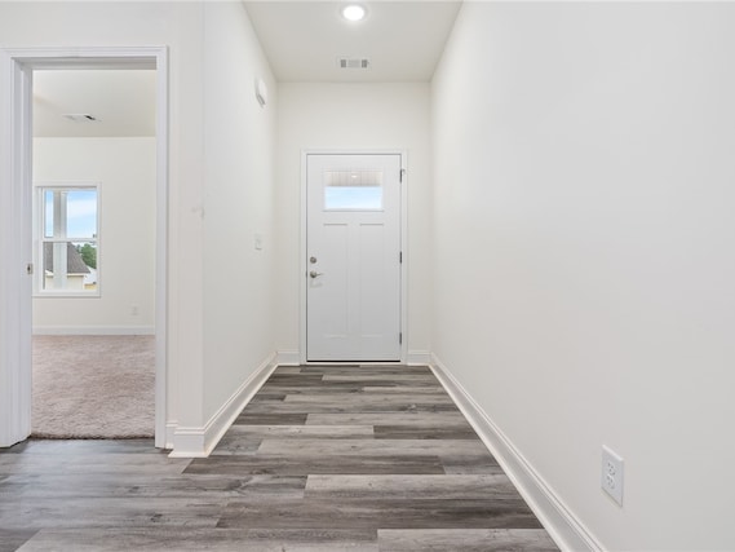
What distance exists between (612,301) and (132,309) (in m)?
5.77

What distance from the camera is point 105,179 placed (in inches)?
208

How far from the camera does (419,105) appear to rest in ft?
12.2

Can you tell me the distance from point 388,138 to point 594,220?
2819mm

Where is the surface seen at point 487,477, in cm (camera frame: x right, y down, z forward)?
(51, 86, 171)

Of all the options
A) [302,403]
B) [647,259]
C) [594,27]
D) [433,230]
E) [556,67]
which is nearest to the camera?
[647,259]

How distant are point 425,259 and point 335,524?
2630mm

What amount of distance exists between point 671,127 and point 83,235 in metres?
6.44

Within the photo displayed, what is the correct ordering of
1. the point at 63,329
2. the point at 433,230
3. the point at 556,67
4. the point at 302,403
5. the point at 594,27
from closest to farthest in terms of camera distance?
the point at 594,27
the point at 556,67
the point at 302,403
the point at 433,230
the point at 63,329

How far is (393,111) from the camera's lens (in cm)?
369

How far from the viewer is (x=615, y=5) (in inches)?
41.5

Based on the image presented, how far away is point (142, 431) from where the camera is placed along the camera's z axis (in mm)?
2090

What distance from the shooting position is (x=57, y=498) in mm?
1483

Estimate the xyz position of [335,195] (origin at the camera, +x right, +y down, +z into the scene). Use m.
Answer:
(-0.31, -0.76, 3.73)

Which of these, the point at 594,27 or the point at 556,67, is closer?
the point at 594,27

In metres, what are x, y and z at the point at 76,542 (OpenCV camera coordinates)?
(-0.96, 0.87, 1.25)

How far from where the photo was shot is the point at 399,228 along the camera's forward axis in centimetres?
373

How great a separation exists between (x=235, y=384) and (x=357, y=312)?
1.55 metres

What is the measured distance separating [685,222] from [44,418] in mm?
3050

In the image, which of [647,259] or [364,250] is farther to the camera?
[364,250]

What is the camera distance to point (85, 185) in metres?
5.27

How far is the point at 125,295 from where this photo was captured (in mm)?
5299

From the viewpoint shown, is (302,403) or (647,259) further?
(302,403)
